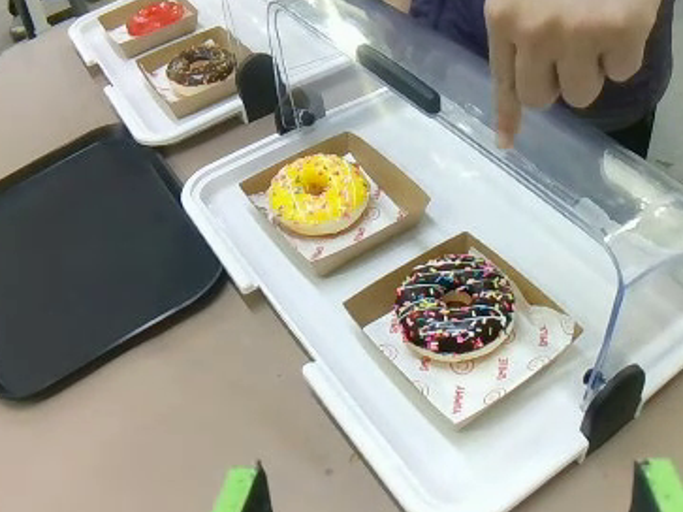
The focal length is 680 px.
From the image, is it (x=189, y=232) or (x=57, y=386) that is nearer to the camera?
(x=57, y=386)

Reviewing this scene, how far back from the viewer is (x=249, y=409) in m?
0.521

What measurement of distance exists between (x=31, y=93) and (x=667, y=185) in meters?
0.881

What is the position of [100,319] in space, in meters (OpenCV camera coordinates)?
(-0.226, 0.057, 0.605)

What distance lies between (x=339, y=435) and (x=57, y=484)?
0.235 m

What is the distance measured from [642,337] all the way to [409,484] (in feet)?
0.600

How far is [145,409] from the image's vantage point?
1.749ft

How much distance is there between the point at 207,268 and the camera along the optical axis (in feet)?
2.072

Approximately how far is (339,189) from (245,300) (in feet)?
0.440

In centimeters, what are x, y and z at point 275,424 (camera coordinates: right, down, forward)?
(-5.2, 12.9, 50.9)

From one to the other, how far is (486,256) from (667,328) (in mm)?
170

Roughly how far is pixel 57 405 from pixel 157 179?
0.940ft

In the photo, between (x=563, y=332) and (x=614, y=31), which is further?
(x=563, y=332)

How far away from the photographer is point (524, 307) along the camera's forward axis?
1.692ft

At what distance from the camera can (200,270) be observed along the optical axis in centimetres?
63.1

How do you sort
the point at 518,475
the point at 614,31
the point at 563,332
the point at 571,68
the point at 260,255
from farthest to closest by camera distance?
the point at 260,255 > the point at 563,332 > the point at 518,475 > the point at 571,68 > the point at 614,31

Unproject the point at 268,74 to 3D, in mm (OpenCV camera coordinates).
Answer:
(-86, -206, 752)

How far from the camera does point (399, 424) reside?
0.482 m

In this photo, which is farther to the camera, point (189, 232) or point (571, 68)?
point (189, 232)

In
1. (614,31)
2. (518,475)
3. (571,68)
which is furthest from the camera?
(518,475)

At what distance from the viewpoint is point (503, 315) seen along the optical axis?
49.9cm

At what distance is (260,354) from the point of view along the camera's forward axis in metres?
0.556

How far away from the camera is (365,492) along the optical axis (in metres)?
0.461
